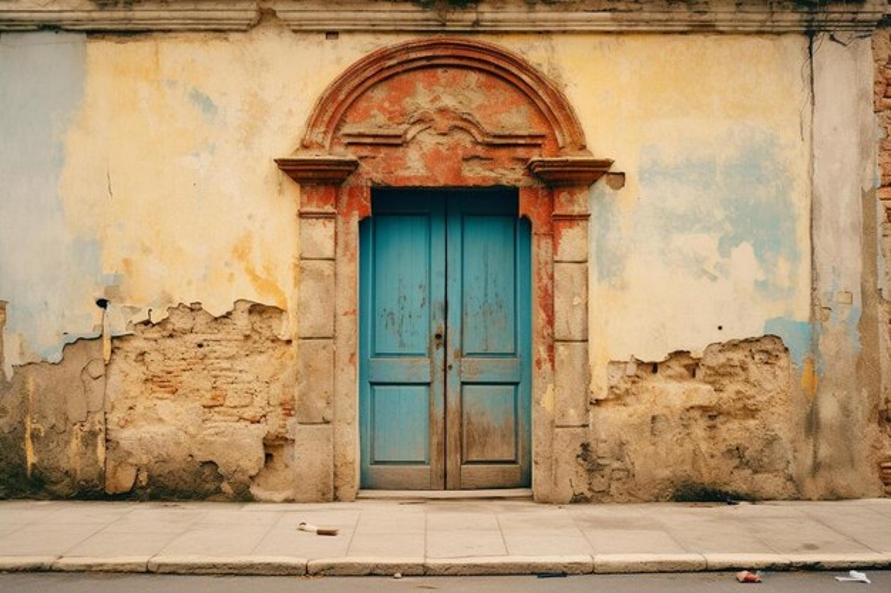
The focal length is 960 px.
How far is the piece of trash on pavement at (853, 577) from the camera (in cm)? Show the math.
Edges: (835, 577), (870, 580)
True span ≈ 21.8 cm
Span in the image = √((870 − 835)² + (580 − 577)²) = 35 px
Distance from the camera = focal length × true span ÷ span in the image = 960 × 21.8 ÷ 35 = 597.9 cm
